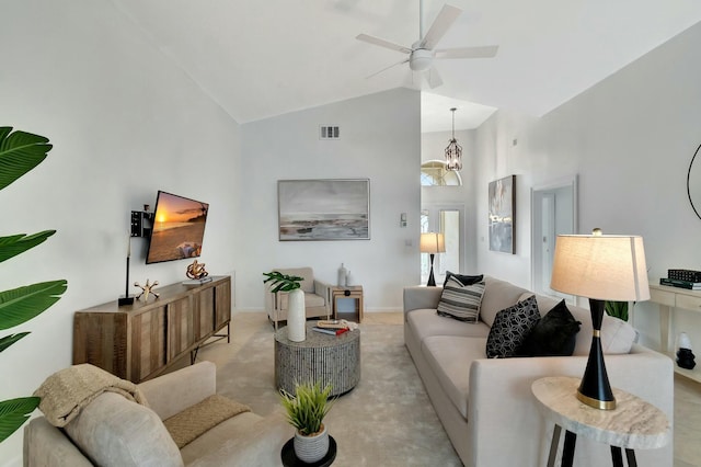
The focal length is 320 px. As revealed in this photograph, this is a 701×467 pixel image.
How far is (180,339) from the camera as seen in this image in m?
2.69

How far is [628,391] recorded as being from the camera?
1530mm

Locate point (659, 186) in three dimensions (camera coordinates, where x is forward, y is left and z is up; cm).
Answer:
(308, -299, 45)

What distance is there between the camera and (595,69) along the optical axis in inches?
141

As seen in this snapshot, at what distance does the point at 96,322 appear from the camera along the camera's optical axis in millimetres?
2096

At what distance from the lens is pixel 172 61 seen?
133 inches

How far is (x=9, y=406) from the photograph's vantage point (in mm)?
831

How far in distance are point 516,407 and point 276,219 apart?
444 centimetres

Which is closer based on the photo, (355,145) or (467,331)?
(467,331)

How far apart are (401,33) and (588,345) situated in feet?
11.2

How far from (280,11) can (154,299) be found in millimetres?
2768

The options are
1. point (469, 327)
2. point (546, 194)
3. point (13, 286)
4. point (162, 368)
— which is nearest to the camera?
point (13, 286)

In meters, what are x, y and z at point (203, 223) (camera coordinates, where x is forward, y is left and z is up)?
(3.70, 1.71, 0.12)

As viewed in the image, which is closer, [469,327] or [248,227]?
[469,327]

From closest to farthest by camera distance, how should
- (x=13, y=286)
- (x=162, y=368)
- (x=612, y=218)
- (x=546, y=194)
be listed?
1. (x=13, y=286)
2. (x=162, y=368)
3. (x=612, y=218)
4. (x=546, y=194)

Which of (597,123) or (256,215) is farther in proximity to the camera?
(256,215)

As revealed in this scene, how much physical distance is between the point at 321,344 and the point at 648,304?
3.31m

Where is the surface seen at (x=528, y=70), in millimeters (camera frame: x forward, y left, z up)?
(3795, -2120, 1937)

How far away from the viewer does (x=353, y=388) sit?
2660mm

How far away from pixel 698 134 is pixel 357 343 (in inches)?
135

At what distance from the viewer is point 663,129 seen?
303 centimetres

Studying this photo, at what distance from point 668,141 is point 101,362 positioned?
499 centimetres

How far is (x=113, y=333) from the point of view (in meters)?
2.07
